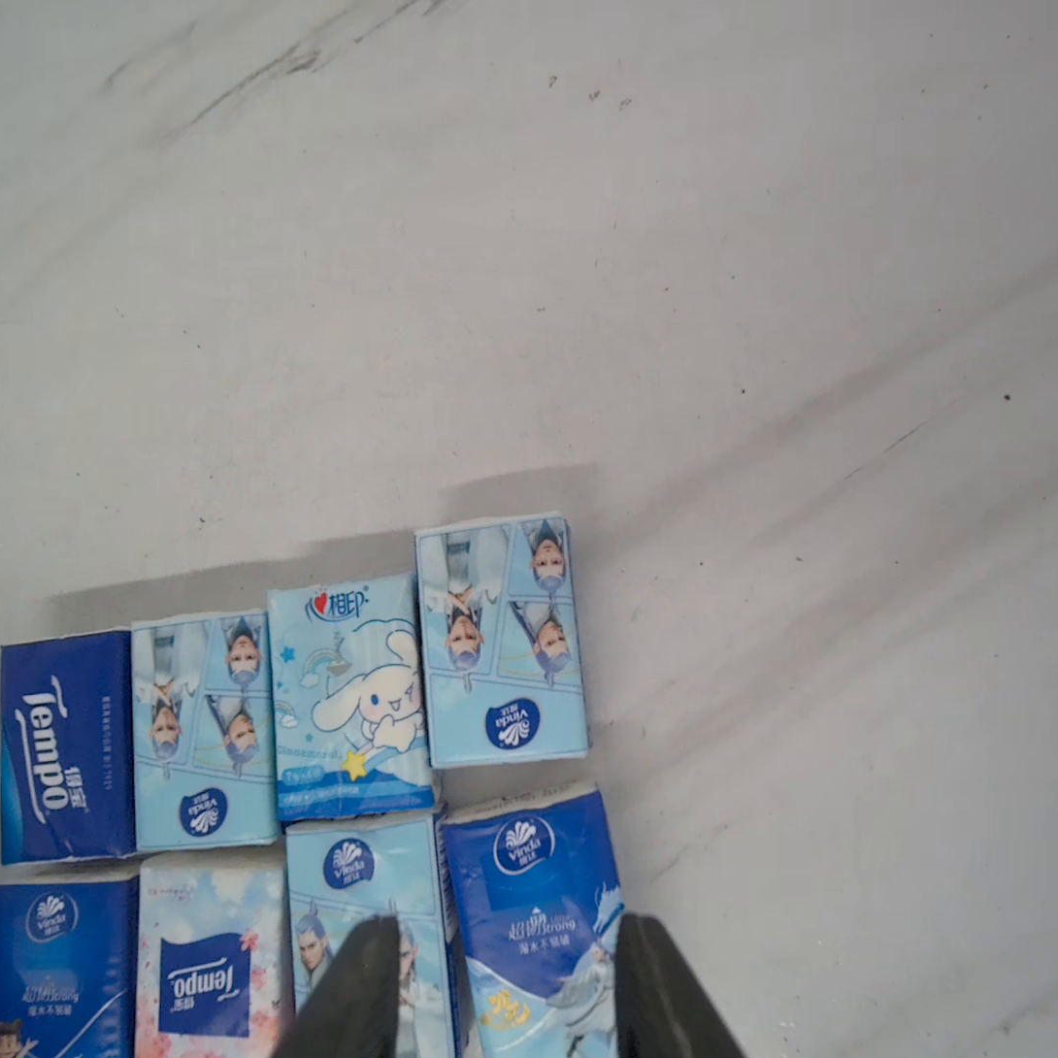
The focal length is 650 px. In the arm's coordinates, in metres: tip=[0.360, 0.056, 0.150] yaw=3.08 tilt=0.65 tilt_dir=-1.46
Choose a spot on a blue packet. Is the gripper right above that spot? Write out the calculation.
Blue packet: pixel (528, 846)
Spot straight below the gripper: (554, 823)
Offset right in the picture: about -0.008 m
Offset up in the picture: about -0.006 m
Picture right, in the arm's axes = (cos(yaw), sin(yaw)) = (cos(3.08), sin(3.08)) = (-0.998, 0.062)
Picture up, in the arm's axes = (-sin(yaw), cos(yaw)) = (-0.062, -0.998)
Move = offset right * picture right + offset up * picture up = -0.008 * (-0.998, 0.062) + (-0.006) * (-0.062, -0.998) = (0.008, 0.005) m
Target = tip + move = (0.360, 0.056) + (0.008, 0.005) = (0.368, 0.061) m
Length of the move = sqrt(0.008^2 + 0.005^2) = 0.009 m
Lined up (within 0.02 m)? 0.009 < 0.02, so yes
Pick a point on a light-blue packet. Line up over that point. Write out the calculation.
Light-blue packet: pixel (198, 657)
Spot straight below the gripper: (554, 823)
Offset right in the picture: about -0.121 m
Offset up in the picture: about 0.048 m
Picture right, in the arm's axes = (cos(yaw), sin(yaw)) = (cos(3.08), sin(3.08)) = (-0.998, 0.062)
Picture up, in the arm's axes = (-sin(yaw), cos(yaw)) = (-0.062, -0.998)
Move = offset right * picture right + offset up * picture up = -0.121 * (-0.998, 0.062) + 0.048 * (-0.062, -0.998) = (0.118, -0.055) m
Target = tip + move = (0.360, 0.056) + (0.118, -0.055) = (0.478, 0.001) m
Length of the move = sqrt(0.118^2 + (-0.055)^2) = 0.130 m
Lined up before the move (within 0.02 m)? 0.130 >= 0.02, so no
